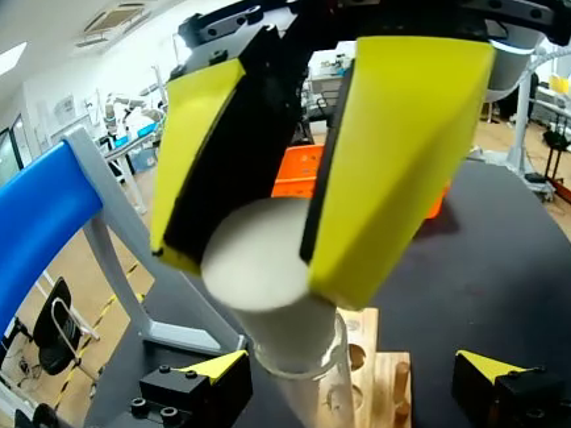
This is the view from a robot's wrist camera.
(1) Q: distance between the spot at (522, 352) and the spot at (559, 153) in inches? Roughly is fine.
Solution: 105
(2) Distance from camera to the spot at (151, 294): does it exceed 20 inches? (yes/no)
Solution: No
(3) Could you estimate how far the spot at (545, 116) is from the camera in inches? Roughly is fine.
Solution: 111
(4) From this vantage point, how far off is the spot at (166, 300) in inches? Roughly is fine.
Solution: 15
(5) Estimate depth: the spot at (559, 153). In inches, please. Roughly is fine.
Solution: 61
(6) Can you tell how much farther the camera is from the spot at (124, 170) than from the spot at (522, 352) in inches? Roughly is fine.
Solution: 95
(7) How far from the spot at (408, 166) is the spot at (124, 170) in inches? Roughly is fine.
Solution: 123
